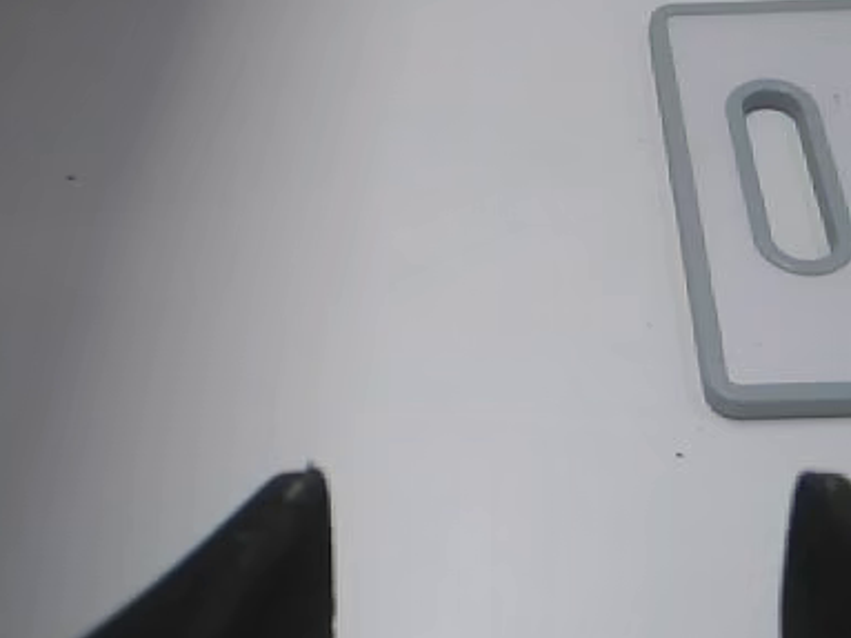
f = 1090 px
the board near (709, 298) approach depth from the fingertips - 287mm.
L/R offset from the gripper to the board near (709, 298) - Right by 63mm.
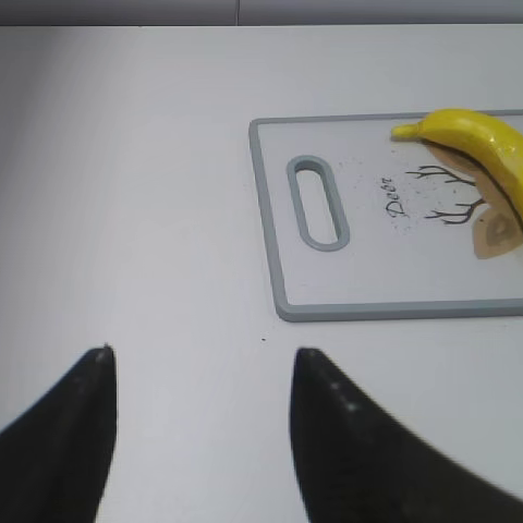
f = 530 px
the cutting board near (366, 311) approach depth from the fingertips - 247mm.
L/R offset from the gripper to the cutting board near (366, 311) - Right by 122mm.
